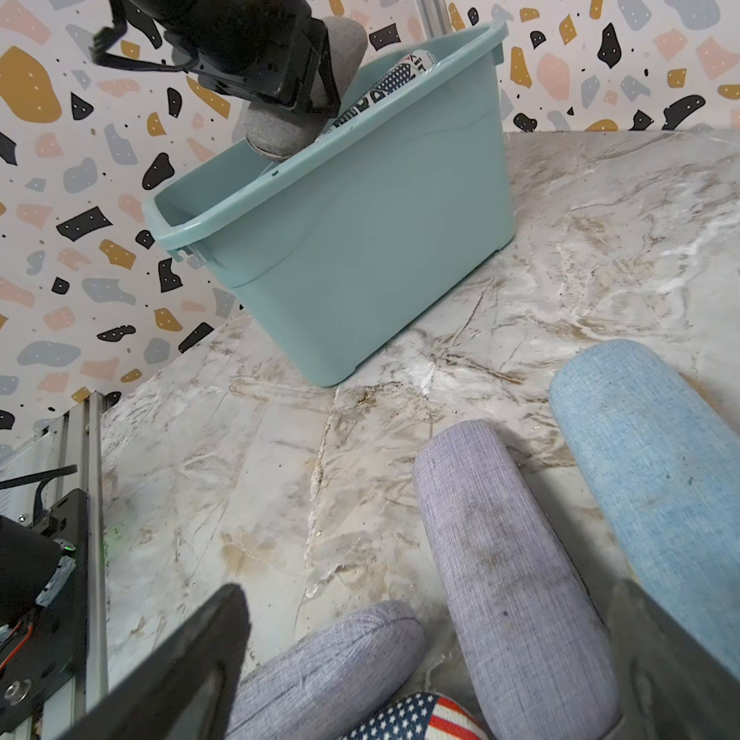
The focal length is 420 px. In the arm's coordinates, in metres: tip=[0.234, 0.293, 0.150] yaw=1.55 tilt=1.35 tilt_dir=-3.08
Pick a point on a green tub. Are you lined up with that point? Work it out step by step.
Green tub: at (357, 256)
Where the gripper would land if lowered vertically: (523, 720)
Gap right in the image ≈ -0.074 m
Gap up in the image ≈ 0.273 m
Image right, in the arm's axes = (cos(yaw), sin(yaw)) = (cos(1.55), sin(1.55)) = (0.021, 1.000)
Image up, in the arm's axes = (-sin(yaw), cos(yaw)) = (-1.000, 0.021)
Move = gap right × image right + gap up × image up = -0.074 × (0.021, 1.000) + 0.273 × (-1.000, 0.021) = (-0.275, -0.068) m
New position = tip + move = (0.234, 0.293) + (-0.275, -0.068) = (-0.041, 0.225) m
Length of the move = √((-0.275)² + (-0.068)²) = 0.283 m
Lined up (within 0.02 m)? 0.283 ≥ 0.02, so no
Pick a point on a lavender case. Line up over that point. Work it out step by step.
Lavender case: at (512, 563)
Where the gripper would land if lowered vertically: (523, 720)
Gap right in the image ≈ 0.006 m, ignoring height (the point only appears left of the landing spot because of the viewpoint)
Gap up in the image ≈ 0.052 m
Image right, in the arm's axes = (cos(yaw), sin(yaw)) = (cos(1.55), sin(1.55)) = (0.021, 1.000)
Image up, in the arm's axes = (-sin(yaw), cos(yaw)) = (-1.000, 0.021)
Move = gap right × image right + gap up × image up = 0.006 × (0.021, 1.000) + 0.052 × (-1.000, 0.021) = (-0.052, 0.007) m
New position = tip + move = (0.234, 0.293) + (-0.052, 0.007) = (0.182, 0.300) m
Length of the move = √((-0.052)² + 0.007²) = 0.052 m
Lined up before moving (within 0.02 m)? 0.052 ≥ 0.02, so no
